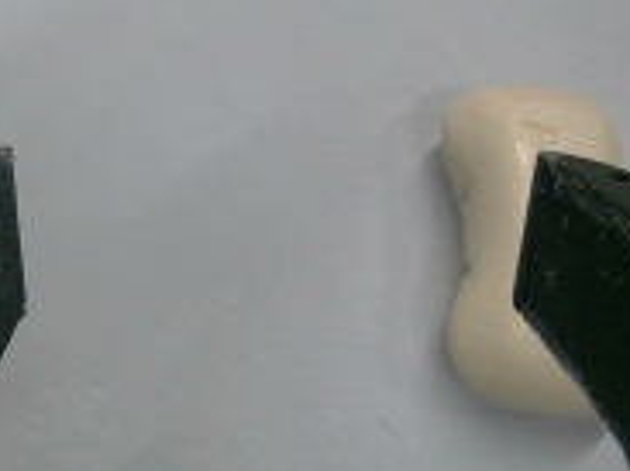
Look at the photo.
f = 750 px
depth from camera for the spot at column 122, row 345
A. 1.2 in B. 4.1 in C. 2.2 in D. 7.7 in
D. 7.7 in
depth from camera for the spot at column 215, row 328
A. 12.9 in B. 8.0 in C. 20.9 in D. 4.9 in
B. 8.0 in
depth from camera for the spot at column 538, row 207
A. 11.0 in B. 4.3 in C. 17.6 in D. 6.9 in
B. 4.3 in
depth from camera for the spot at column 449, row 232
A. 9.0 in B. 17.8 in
A. 9.0 in
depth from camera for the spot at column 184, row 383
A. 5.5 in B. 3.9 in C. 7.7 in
C. 7.7 in
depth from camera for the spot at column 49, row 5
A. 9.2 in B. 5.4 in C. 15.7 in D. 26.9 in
A. 9.2 in
